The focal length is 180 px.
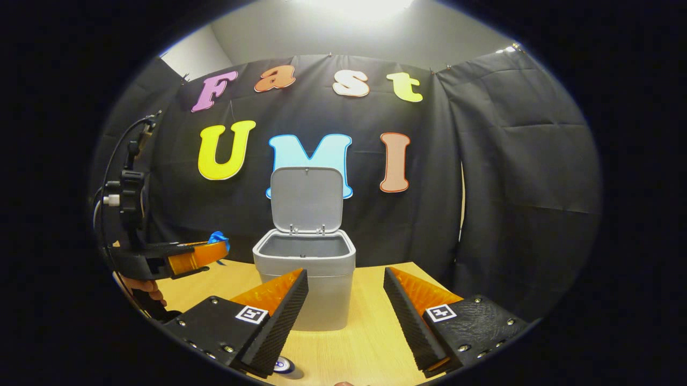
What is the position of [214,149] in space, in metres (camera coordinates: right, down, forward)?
(-0.590, -0.251, 0.578)

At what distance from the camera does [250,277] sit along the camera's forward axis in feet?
1.82

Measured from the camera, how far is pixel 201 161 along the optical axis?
1.865 ft

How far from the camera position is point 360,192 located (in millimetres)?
700

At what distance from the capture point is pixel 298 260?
0.856 ft

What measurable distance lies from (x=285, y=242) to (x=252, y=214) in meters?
0.30

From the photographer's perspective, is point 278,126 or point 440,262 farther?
point 440,262

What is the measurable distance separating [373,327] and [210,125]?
43.91 inches

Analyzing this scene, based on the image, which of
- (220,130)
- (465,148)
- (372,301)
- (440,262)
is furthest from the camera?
(440,262)

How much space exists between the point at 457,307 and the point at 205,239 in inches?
37.64

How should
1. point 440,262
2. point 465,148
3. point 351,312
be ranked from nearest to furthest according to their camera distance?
point 351,312
point 465,148
point 440,262

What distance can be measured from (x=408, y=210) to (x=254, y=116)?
2.849 feet

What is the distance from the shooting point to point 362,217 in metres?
0.72

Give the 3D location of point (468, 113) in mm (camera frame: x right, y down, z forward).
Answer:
(605, -473, 577)

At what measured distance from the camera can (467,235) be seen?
0.65 m

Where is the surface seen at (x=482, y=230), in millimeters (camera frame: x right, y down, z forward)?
(615, 164, 579)

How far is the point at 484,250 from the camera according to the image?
1.817ft

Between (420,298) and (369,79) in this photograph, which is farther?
(369,79)

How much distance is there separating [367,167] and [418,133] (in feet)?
1.09

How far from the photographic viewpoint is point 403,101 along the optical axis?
2.250ft

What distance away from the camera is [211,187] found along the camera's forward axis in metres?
0.60

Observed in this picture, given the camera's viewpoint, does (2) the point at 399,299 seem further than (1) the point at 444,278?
No

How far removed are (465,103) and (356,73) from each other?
0.58 metres
